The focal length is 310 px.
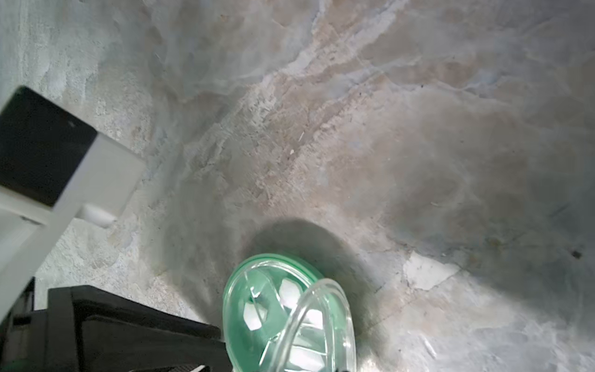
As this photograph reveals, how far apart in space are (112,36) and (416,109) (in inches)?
8.90

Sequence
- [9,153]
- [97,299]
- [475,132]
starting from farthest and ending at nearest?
[97,299] → [475,132] → [9,153]

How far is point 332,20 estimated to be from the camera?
14.7 centimetres

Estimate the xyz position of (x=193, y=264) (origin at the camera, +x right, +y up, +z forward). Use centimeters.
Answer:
(-6.7, -4.8, 19.9)

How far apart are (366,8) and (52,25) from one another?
0.298 m

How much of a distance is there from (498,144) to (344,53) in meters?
0.071

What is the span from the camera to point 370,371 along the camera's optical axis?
13.8 cm

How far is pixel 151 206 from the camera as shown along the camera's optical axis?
0.220 metres

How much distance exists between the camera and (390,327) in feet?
0.439

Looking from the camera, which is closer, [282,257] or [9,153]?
[9,153]

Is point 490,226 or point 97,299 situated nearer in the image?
point 490,226

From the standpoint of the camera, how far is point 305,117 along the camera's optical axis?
154 millimetres

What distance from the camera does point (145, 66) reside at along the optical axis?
218 mm

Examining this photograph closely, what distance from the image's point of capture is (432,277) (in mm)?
126

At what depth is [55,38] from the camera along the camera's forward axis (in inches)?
11.30

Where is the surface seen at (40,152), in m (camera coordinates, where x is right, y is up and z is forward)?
(-0.085, 0.010, 0.104)

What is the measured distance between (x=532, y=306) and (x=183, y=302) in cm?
18.8

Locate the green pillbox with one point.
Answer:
(282, 322)
